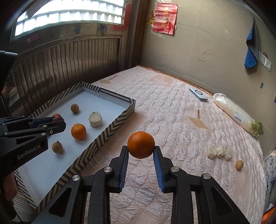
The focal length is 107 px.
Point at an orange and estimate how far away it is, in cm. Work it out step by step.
Location: (141, 144)
Edges: (136, 158), (145, 131)
Size in pixels = sqrt((145 - 136)**2 + (158 - 131)**2) = 28 px
Actual size ~ 3.1 cm
Depth = focal length * actual size / size in pixels = 107 * 3.1 / 28 = 11.8 cm
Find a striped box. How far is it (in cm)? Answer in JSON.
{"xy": [114, 130], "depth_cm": 22.0}
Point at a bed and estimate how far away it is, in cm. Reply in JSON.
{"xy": [172, 120], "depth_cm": 28.5}
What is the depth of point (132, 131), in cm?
23.8
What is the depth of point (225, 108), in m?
0.359
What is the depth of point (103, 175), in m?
0.070
